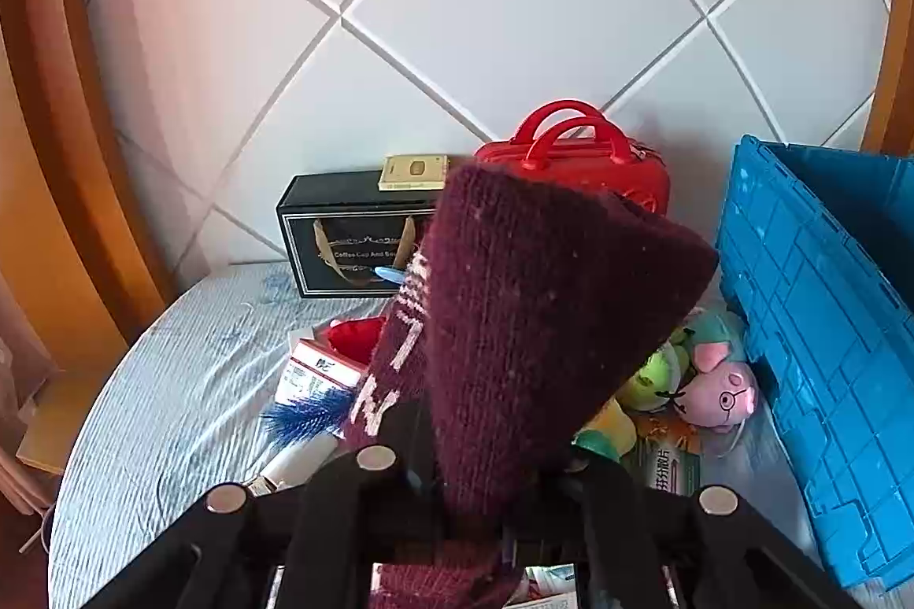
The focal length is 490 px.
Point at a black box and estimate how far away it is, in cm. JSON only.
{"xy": [351, 236], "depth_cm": 71.7}
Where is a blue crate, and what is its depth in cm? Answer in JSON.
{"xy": [855, 378], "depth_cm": 33.2}
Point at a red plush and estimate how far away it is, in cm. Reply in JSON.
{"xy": [355, 338], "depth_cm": 60.5}
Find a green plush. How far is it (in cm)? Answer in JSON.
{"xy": [654, 378], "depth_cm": 51.5}
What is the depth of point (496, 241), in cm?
6.8
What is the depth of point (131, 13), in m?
0.596
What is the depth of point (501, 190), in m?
0.068
